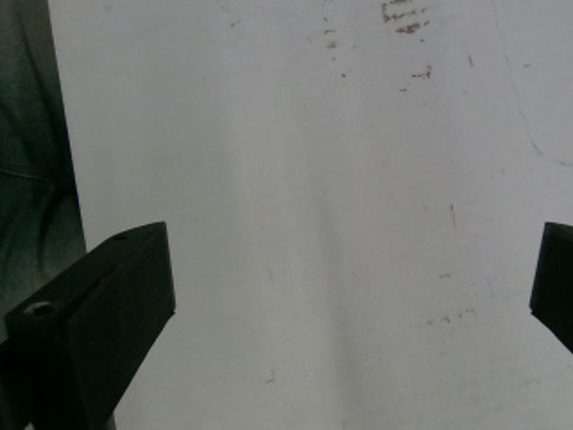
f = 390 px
Using depth, how far is the surface at (194, 49) from the bare white sheet @ (341, 223)? Answer in a sentence.
The surface at (194, 49) and the bare white sheet @ (341, 223) are 15.3 cm apart.
Give me the direct distance from the surface at (439, 151) to the surface at (90, 76). Answer in a sentence.
The direct distance between the surface at (439, 151) and the surface at (90, 76) works out to 23.9 cm.
Looking at this photo, what's the depth of the surface at (299, 386)? Answer in a sentence.
The camera sees the surface at (299, 386) at a depth of 24.4 cm.
What's the depth of the bare white sheet @ (341, 223) in this frame? Answer in a sentence.
The distance between the lens and the bare white sheet @ (341, 223) is 25.1 cm.
Give an estimate of the distance between the surface at (256, 332) and the surface at (299, 386). Reply in plain English.
Straight-line distance, the surface at (256, 332) to the surface at (299, 386): 4.3 cm.
